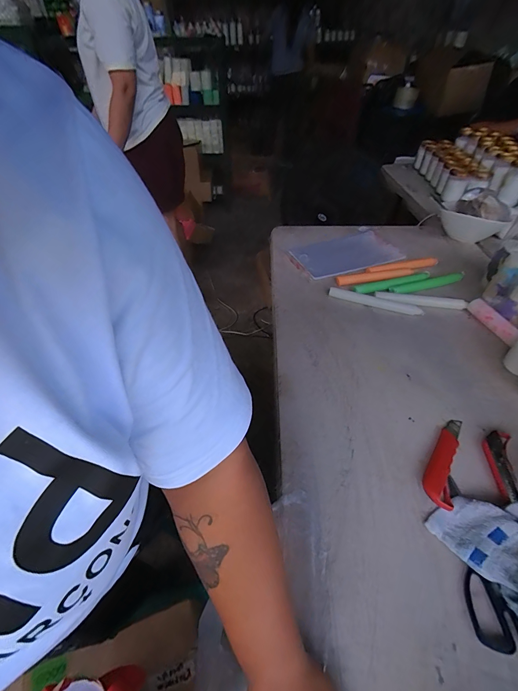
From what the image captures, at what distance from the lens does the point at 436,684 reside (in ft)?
1.02

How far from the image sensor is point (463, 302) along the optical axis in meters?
0.71

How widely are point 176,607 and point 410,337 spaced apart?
0.66 metres

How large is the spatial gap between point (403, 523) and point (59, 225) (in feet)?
1.56

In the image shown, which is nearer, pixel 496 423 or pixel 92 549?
pixel 92 549

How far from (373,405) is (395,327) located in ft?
0.72

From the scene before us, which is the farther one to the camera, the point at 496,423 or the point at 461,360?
the point at 461,360

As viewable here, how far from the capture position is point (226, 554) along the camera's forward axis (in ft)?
0.85

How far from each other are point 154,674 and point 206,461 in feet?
1.80

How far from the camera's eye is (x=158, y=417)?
0.18 metres

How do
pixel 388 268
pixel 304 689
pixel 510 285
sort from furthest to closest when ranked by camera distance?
pixel 388 268, pixel 510 285, pixel 304 689

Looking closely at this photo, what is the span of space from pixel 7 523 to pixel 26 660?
0.10 m

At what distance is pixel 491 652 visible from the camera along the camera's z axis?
1.061 feet

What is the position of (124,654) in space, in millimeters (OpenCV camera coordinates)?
(-222, 509, 523)

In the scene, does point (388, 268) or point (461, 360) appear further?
point (388, 268)

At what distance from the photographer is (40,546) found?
13.6 centimetres

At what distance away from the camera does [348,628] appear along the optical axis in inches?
13.35

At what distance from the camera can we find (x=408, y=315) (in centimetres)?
69.4

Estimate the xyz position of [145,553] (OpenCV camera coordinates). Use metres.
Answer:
(-0.327, 0.599, 0.913)

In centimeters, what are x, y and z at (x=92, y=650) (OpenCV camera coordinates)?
(-27.0, 49.4, 51.6)

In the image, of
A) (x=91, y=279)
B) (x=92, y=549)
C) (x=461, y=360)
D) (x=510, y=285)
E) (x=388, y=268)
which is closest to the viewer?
(x=91, y=279)

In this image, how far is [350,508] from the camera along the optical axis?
42.4cm

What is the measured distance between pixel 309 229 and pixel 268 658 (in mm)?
982
